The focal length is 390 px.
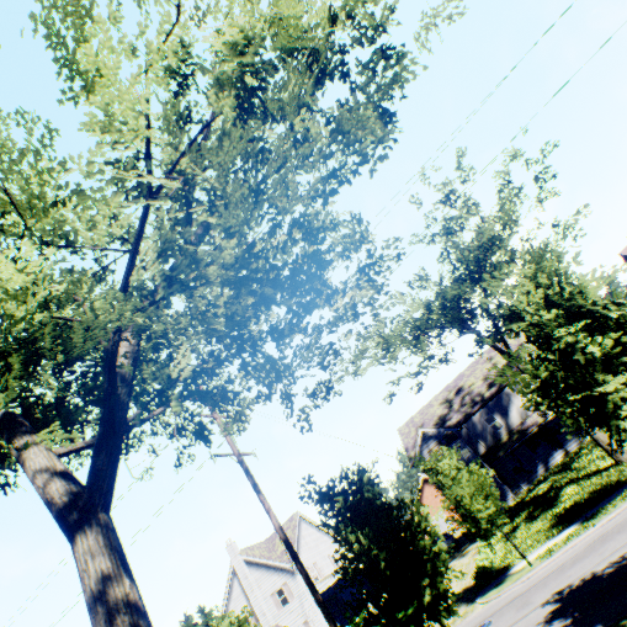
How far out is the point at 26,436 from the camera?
5117 mm

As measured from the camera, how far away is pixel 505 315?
1025 cm

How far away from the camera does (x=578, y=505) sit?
66.5 feet

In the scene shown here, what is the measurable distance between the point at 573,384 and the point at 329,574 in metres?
38.7

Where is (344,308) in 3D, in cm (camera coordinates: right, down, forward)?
(47, -6, 618)

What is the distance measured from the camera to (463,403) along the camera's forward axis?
37.4 metres

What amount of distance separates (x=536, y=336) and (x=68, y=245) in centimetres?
971

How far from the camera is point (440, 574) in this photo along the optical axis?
912 cm

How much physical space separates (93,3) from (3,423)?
215 inches

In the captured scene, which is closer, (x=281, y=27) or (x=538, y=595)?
(x=281, y=27)

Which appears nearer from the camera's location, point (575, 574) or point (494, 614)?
point (575, 574)

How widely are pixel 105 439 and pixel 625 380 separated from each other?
916cm

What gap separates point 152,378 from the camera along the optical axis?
534cm

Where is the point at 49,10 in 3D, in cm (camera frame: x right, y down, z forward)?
(-183, -209, 280)

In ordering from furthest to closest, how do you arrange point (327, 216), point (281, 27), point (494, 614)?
point (494, 614), point (327, 216), point (281, 27)

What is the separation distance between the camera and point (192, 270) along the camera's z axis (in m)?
3.83

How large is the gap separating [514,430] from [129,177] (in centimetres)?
3693

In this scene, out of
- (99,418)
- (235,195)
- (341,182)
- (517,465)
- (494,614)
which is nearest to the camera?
(235,195)

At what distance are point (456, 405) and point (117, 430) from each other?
3790 cm

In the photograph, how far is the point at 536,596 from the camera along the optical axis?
13675 mm

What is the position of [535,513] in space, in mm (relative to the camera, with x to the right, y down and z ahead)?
(13511, 12238, 23819)

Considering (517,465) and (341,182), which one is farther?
(517,465)

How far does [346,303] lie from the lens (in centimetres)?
614
